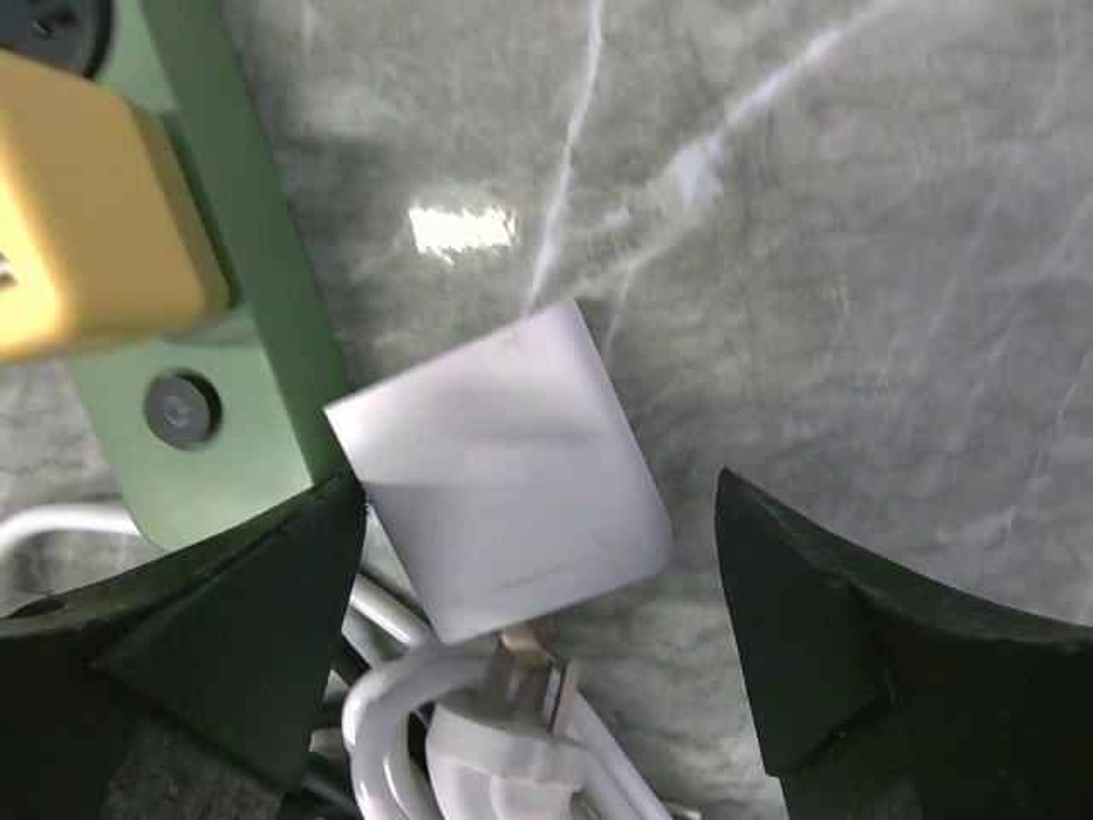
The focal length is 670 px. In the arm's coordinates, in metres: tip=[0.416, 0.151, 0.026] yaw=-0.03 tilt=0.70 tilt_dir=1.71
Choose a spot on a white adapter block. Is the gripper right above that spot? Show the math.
White adapter block: at (499, 470)
Where the gripper would land: (535, 489)
Offset right in the picture: about -0.003 m
Offset up in the picture: about 0.010 m
Picture right, in the arm's axes = (cos(yaw), sin(yaw)) = (cos(-0.03), sin(-0.03)) = (1.000, -0.030)
Picture up, in the arm's axes = (-sin(yaw), cos(yaw)) = (0.030, 1.000)
Move = offset right * picture right + offset up * picture up = -0.003 * (1.000, -0.030) + 0.010 * (0.030, 1.000) = (-0.003, 0.010) m
New position = tip + move = (0.416, 0.151) + (-0.003, 0.010) = (0.413, 0.161) m
Length of the move = sqrt((-0.003)^2 + 0.010^2) = 0.010 m
Lined up (within 0.02 m)? 0.010 < 0.02, so yes
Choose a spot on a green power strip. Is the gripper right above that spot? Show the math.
Green power strip: at (257, 368)
Where the gripper would land: (535, 489)
Offset right in the picture: about -0.054 m
Offset up in the picture: about 0.028 m
Picture right, in the arm's axes = (cos(yaw), sin(yaw)) = (cos(-0.03), sin(-0.03)) = (1.000, -0.030)
Picture up, in the arm's axes = (-sin(yaw), cos(yaw)) = (0.030, 1.000)
Move = offset right * picture right + offset up * picture up = -0.054 * (1.000, -0.030) + 0.028 * (0.030, 1.000) = (-0.053, 0.030) m
New position = tip + move = (0.416, 0.151) + (-0.053, 0.030) = (0.363, 0.181) m
Length of the move = sqrt((-0.053)^2 + 0.030^2) = 0.061 m
Lined up (within 0.02 m)? 0.061 >= 0.02, so no
